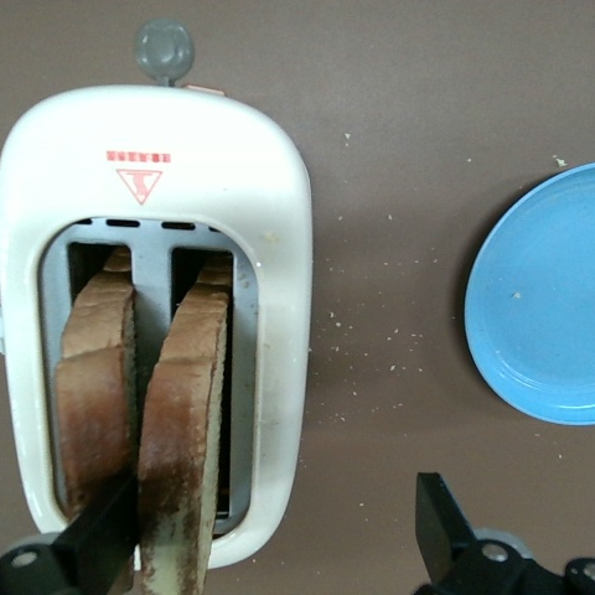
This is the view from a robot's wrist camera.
Prompt: With the blue plate at (x=584, y=300) as the goal, is the required motion of the bread slice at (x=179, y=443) to the left or to the right in the image?
Response: right

Prompt: Relative to the photo, should the blue plate at (x=584, y=300) be pushed down or up so it arrives at the bread slice?
Response: down

Prompt: In this wrist-camera image, is the bread slice closer to the camera than the blue plate at (x=584, y=300) or farther from it?
Response: closer

